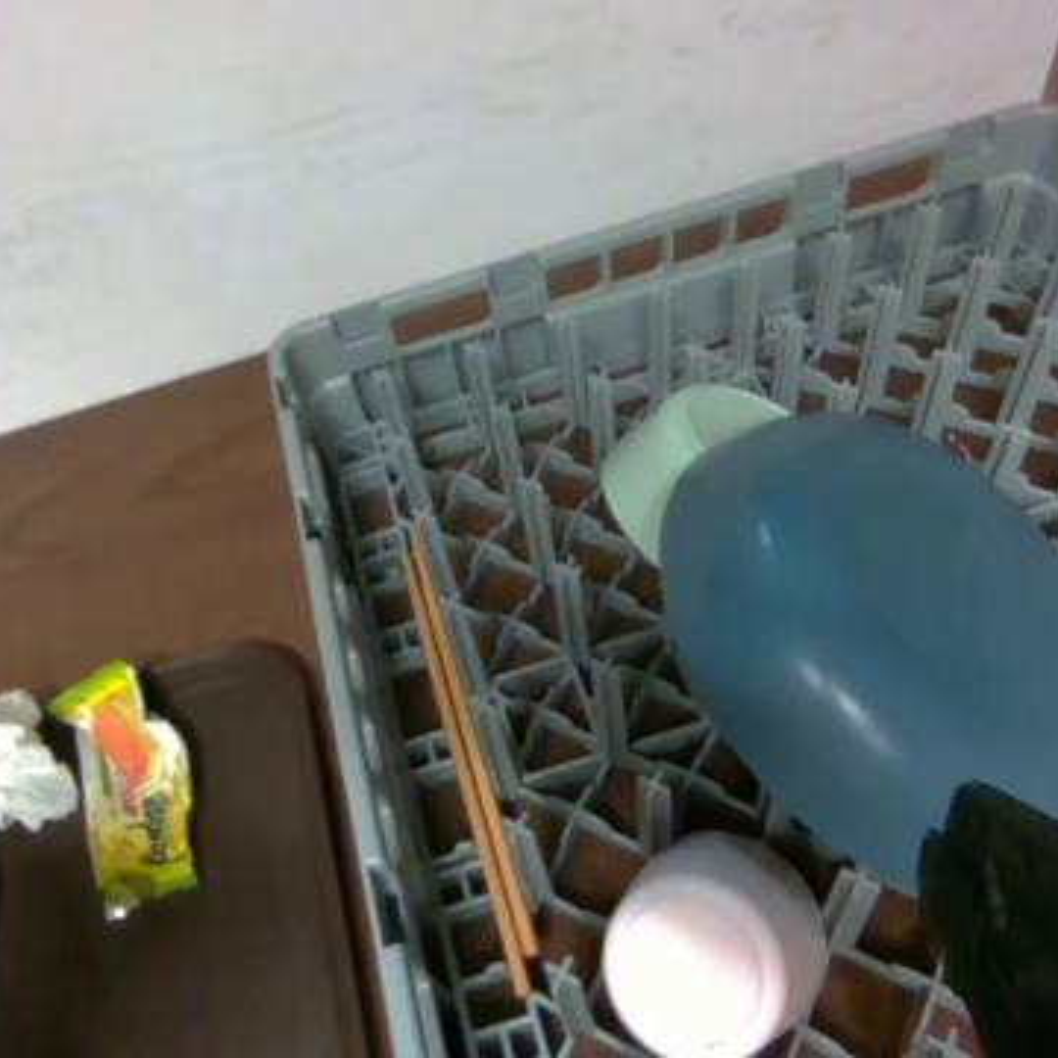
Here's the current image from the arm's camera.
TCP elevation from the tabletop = 34 cm
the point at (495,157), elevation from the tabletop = 10 cm
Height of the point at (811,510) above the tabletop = 15 cm
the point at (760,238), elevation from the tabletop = 7 cm
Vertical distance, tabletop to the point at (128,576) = 0 cm
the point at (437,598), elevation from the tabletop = 3 cm
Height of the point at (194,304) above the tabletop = 6 cm
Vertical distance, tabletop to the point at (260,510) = 0 cm
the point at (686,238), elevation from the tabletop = 8 cm
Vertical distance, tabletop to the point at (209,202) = 12 cm
